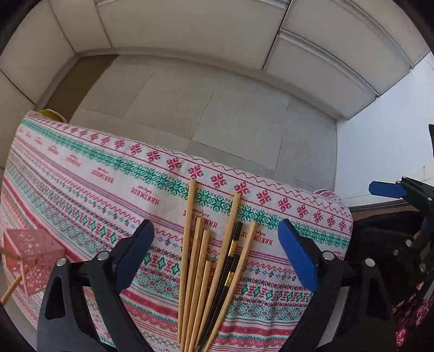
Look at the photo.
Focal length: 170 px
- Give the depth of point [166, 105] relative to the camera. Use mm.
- 557 millimetres
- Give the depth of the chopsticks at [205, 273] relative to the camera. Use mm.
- 167 millimetres
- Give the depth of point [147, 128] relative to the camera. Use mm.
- 532 millimetres
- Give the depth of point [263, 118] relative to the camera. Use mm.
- 578 millimetres
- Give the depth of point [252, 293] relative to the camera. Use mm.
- 168 millimetres
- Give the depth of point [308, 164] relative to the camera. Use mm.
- 559 millimetres
